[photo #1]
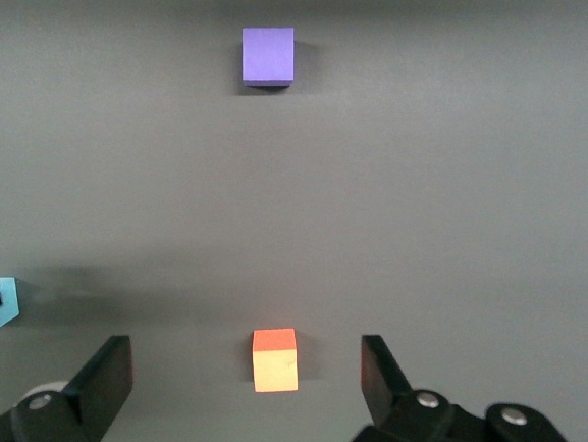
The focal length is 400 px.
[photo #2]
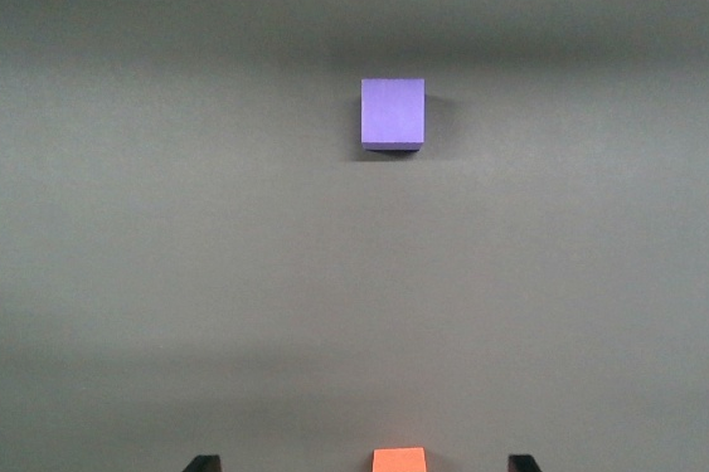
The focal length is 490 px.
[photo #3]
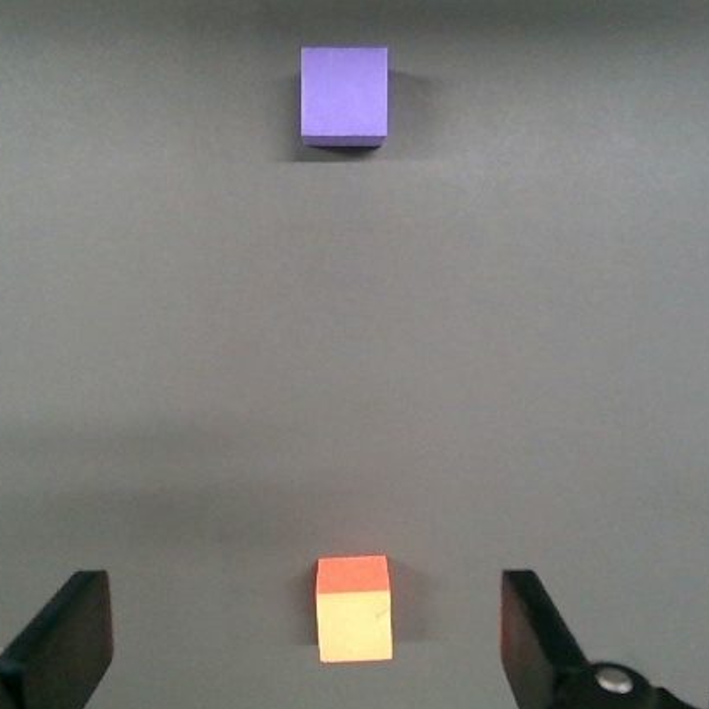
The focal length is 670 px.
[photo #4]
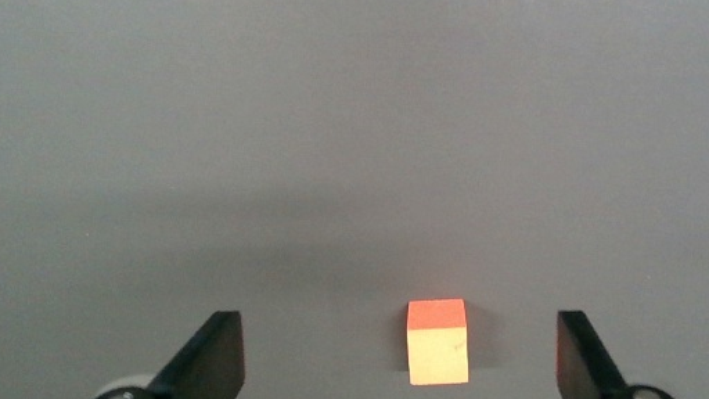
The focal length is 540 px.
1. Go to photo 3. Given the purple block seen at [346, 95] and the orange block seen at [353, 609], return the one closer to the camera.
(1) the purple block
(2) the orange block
1
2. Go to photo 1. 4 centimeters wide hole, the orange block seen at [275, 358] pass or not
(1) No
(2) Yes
1
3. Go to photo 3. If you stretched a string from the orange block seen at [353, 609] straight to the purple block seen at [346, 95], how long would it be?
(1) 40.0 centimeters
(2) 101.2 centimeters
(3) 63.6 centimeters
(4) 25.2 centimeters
1
